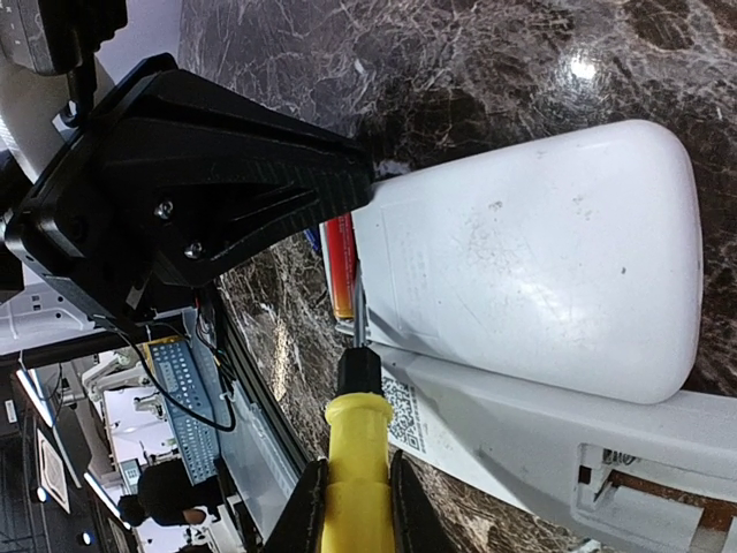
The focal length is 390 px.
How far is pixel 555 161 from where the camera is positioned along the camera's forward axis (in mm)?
66

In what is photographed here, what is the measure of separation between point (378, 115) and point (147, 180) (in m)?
0.082

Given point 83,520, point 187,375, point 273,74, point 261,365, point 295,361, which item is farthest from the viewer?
point 83,520

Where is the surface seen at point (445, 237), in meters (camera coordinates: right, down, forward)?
(0.022, -0.010, 0.095)

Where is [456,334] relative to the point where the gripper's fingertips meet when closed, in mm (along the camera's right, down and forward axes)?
(25, -37, 5)

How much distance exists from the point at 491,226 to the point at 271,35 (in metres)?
0.190

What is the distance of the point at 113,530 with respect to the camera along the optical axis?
3.698 m

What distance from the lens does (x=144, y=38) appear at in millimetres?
423

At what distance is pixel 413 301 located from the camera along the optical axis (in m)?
0.111

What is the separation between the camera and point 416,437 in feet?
0.384

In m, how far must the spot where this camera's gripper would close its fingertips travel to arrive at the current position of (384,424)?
0.016

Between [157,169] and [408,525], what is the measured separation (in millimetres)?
107

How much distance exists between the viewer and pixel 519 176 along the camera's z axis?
7.4 centimetres

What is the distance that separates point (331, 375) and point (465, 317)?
13.2 centimetres

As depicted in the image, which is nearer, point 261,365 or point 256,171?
point 256,171

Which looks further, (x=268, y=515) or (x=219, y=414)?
(x=219, y=414)

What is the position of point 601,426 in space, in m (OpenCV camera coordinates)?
(0.047, 0.029, 0.062)

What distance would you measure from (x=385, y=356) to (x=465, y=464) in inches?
1.72

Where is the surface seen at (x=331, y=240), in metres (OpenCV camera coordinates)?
(-0.009, -0.013, 0.140)

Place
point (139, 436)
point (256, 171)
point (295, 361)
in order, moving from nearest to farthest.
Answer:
1. point (256, 171)
2. point (295, 361)
3. point (139, 436)

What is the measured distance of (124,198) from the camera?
103 mm

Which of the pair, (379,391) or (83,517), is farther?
(83,517)

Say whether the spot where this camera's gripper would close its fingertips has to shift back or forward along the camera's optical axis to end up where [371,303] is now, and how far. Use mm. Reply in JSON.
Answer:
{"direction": "forward", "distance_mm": 37}

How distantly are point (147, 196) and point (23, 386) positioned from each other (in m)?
5.149

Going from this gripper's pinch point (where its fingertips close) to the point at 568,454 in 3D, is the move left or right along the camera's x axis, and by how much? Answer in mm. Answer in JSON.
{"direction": "right", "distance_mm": 45}

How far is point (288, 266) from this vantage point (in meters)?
0.230

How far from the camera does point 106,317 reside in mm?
117
